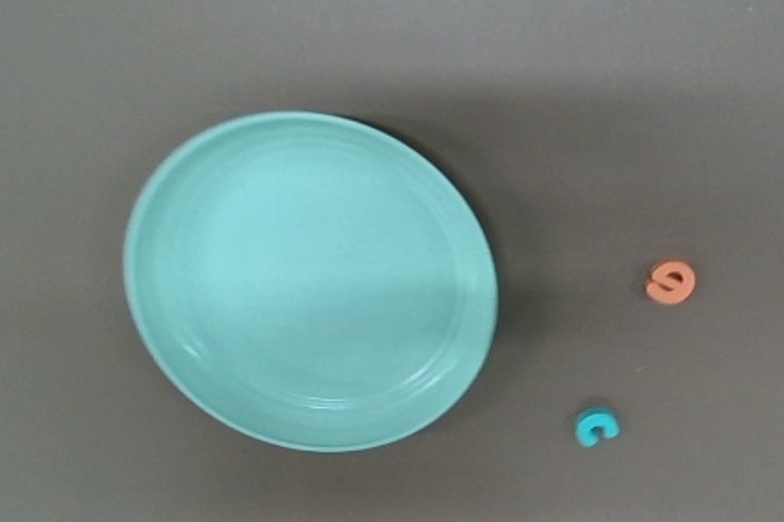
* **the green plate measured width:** 19.8 cm.
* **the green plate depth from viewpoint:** 40.1 cm.
